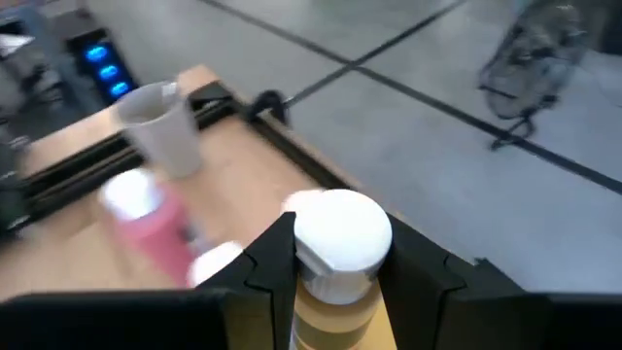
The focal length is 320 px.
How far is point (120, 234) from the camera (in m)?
0.383
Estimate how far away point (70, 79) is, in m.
1.470
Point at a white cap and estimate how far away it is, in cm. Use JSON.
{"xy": [130, 193], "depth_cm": 21.1}
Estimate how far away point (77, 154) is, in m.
0.461
